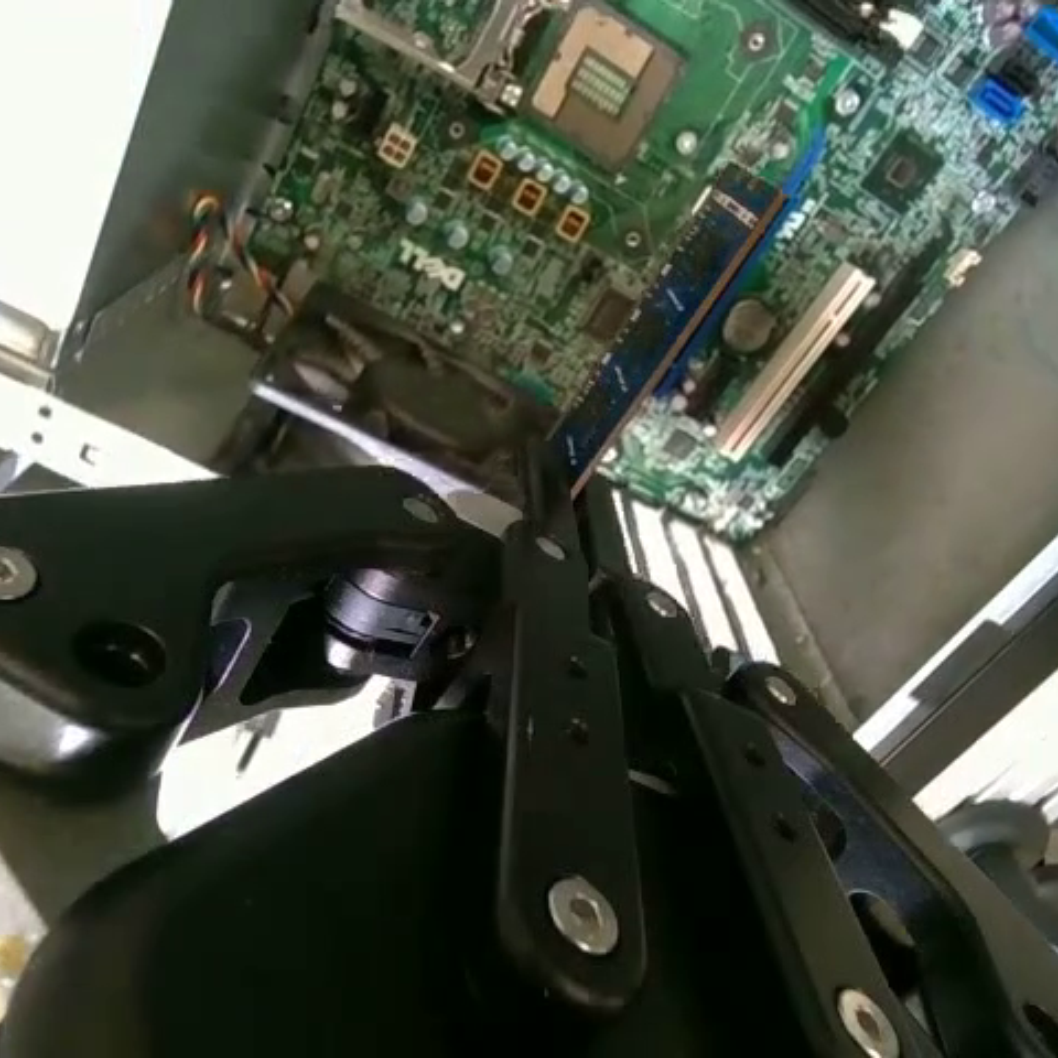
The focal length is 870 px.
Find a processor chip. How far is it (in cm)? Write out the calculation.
Pixel: (609, 76)
Endpoints: (554, 55), (653, 113)
Size in pixels = √((653 − 554)² + (113 − 55)²) = 115 px
Physical size ≈ 3.9 cm
Depth = focal length × physical size / size in pixels = 870 × 3.9 / 115 = 29.5 cm
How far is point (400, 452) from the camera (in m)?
0.215
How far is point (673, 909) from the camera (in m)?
0.075
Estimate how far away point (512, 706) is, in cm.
8.2
